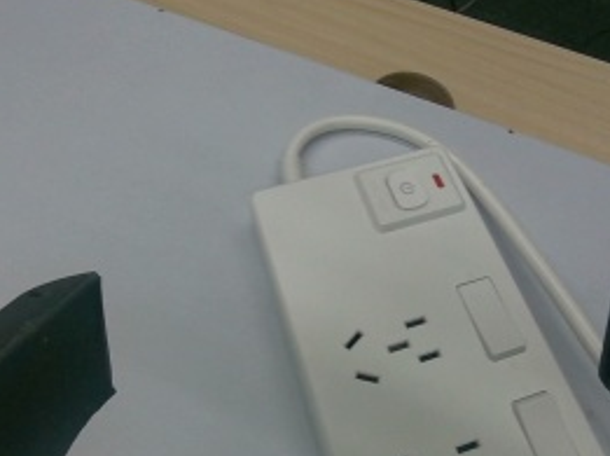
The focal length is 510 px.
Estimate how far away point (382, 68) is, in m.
0.297
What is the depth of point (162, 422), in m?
0.187
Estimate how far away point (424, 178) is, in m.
0.204
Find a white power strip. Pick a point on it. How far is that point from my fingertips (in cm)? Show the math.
Where the fingertips would meet: at (345, 295), depth ~ 11.2 cm
White power strip: at (407, 363), depth ~ 17.3 cm
Forward = object depth - fingertip depth = 17.3 - 11.2 = 6.1 cm
Right of the fingertips ~ 2.6 cm
Down from the fingertips ~ 2.8 cm
Total distance = sqrt(forward**2 + right**2 + down**2) = sqrt(6.1**2 + 2.6**2 + 2.8**2) = 7.2 cm
